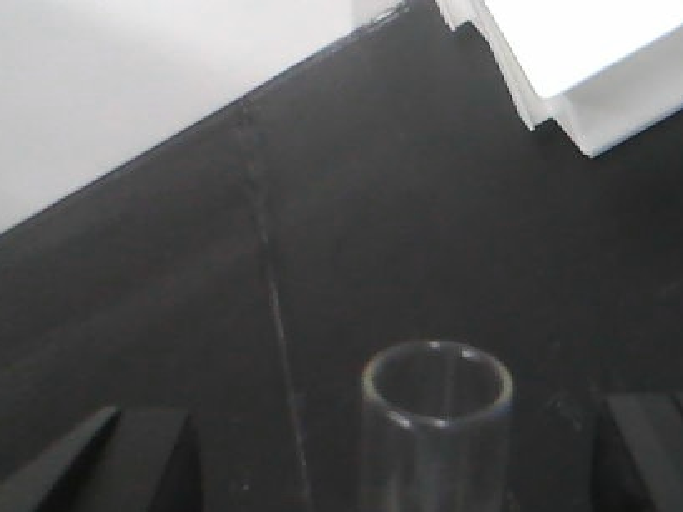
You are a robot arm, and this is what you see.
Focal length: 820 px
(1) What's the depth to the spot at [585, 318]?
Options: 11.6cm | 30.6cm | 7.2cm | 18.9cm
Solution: 30.6cm
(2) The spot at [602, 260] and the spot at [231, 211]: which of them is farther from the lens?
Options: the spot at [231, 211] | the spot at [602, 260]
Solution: the spot at [231, 211]
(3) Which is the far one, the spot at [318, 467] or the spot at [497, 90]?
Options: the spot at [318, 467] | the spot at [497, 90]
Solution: the spot at [497, 90]
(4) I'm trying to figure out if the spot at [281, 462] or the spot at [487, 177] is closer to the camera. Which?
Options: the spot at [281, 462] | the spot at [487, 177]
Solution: the spot at [281, 462]
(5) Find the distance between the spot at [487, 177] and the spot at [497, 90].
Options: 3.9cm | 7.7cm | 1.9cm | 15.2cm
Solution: 7.7cm
